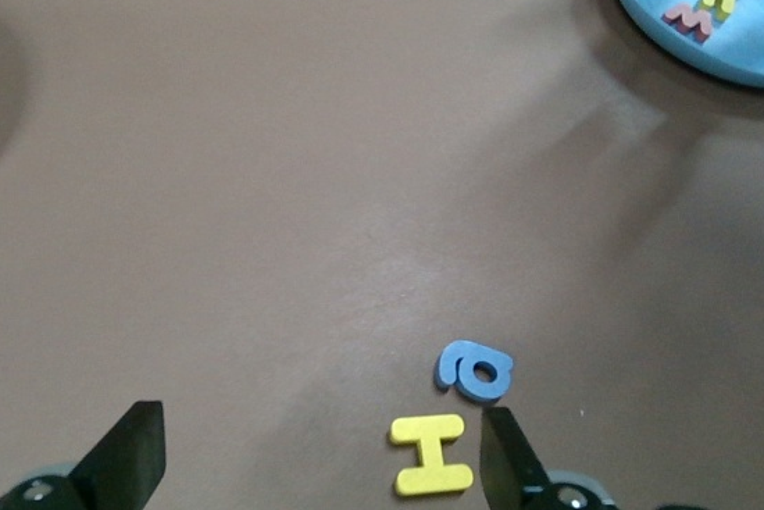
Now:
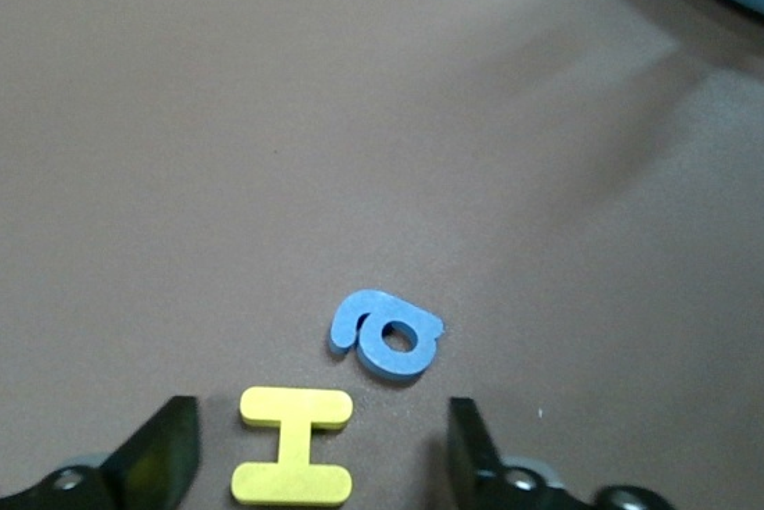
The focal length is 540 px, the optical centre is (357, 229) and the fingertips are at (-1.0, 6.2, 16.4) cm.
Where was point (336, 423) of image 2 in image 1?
[455, 436]
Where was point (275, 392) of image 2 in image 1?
[413, 420]
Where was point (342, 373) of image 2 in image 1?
[448, 400]
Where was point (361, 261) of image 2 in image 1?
[448, 318]
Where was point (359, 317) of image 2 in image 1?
[456, 361]
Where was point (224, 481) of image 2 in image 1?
[387, 483]
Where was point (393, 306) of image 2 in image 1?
[477, 350]
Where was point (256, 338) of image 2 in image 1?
[387, 381]
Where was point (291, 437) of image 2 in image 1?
[429, 448]
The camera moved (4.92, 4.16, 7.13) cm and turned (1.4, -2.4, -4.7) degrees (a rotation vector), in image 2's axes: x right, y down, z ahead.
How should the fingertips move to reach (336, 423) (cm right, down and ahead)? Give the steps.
In image 1: (455, 436)
Lens distortion: small
Without the rotation = (455, 436) rotated by (-1.4, 2.4, 4.7) degrees = (461, 461)
Shift in x = 461 - 336 = 125 px
Pixels from centre = 461 - 357 = 104 px
Depth = (focal length * move right - pixels from centre * move ahead) / shift = (540 * 4.92 - 104 * 7.13) / 125 = (2656.8 - 741.52) / 125 = 1915.28 / 125 = 15.3 cm
Right of the camera = (x - centre x) * depth / focal length = (336 - 357) * 15.3 / 540 = -0.6 cm
Down from the camera = (y - centre y) * depth / focal length = (423 - 229) * 15.3 / 540 = 5.5 cm
From the fingertips = (right, down, depth) - fingertips = (-0.6, 5.5, 15.3) - (-1.0, 6.2, 16.4) = (0.4, -0.7, -1.1) cm
Between the fingers? yes
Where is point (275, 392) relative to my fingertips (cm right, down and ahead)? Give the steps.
In image 1: (413, 420)
Lens distortion: small
Without the rotation = (413, 420) rotated by (-1.4, 2.4, 4.7) degrees = (420, 441)
Shift in x = 420 - 275 = 145 px
Pixels from centre = 420 - 357 = 63 px
Depth = (focal length * move right - pixels from centre * move ahead) / shift = (540 * 4.92 - 63 * 7.13) / 145 = (2656.8 - 449.19) / 145 = 2207.61 / 145 = 15.2 cm
Right of the camera = (x - centre x) * depth / focal length = (275 - 357) * 15.2 / 540 = -2.3 cm
Down from the camera = (y - centre y) * depth / focal length = (392 - 229) * 15.2 / 540 = 4.6 cm
From the fingertips = (right, down, depth) - fingertips = (-2.3, 4.6, 15.2) - (-1.0, 6.2, 16.4) = (-1.3, -1.6, -1.2) cm
Between the fingers? maybe
